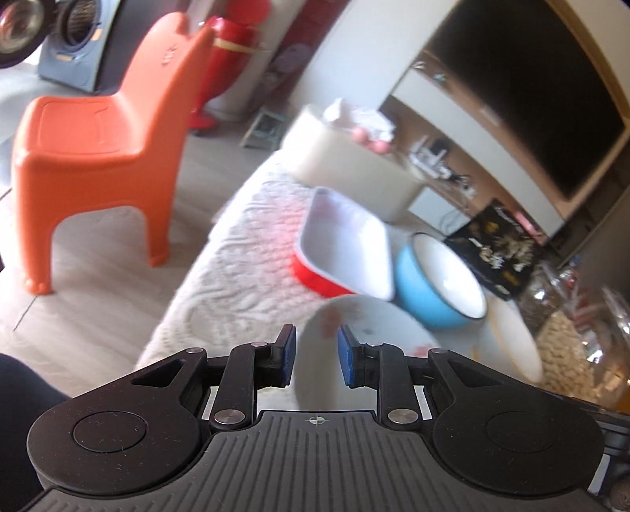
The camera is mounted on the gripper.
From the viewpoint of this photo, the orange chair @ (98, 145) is forty-two centimetres away.
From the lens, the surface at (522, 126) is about one hundred forty-seven centimetres away.
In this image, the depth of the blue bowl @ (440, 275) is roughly thirty-nine centimetres.
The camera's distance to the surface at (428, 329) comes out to thirty-four centimetres.
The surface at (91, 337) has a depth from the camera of forty-seven centimetres.
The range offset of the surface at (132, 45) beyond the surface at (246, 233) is sixty centimetres.
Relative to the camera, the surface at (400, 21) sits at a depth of one hundred eleven centimetres.
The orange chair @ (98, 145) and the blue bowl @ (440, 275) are sixty-five centimetres apart.
